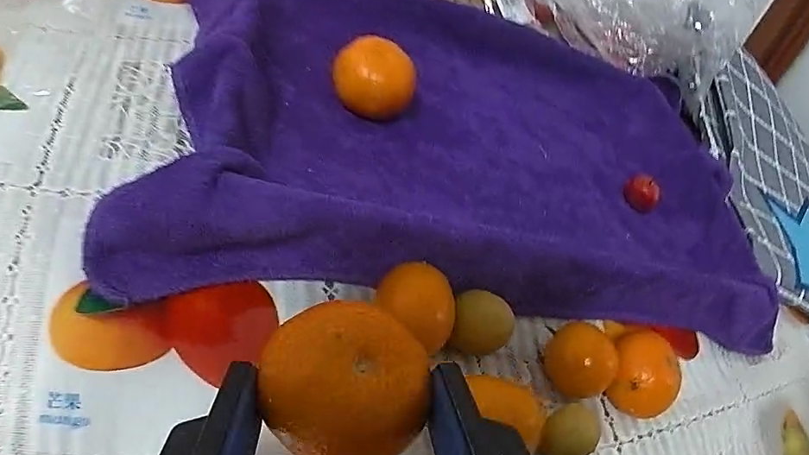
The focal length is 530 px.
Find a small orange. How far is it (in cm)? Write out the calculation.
Position in the image: (374, 72)
Opposite edges: (333, 78), (415, 78)
Size in pixels = 415 - 333 = 82 px
Real size ~ 4.1 cm
Depth = focal length * real size / size in pixels = 530 * 4.1 / 82 = 26.5 cm
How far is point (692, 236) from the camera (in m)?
0.309
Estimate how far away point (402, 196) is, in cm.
24.8
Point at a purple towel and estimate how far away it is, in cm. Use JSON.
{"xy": [498, 178], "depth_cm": 27.9}
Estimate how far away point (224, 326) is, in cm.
18.5
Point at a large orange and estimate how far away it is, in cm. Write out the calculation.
Position in the image: (344, 373)
Opposite edges: (258, 386), (428, 386)
Size in pixels = 428 - 258 = 170 px
Real size ~ 3.7 cm
Depth = focal length * real size / size in pixels = 530 * 3.7 / 170 = 11.5 cm
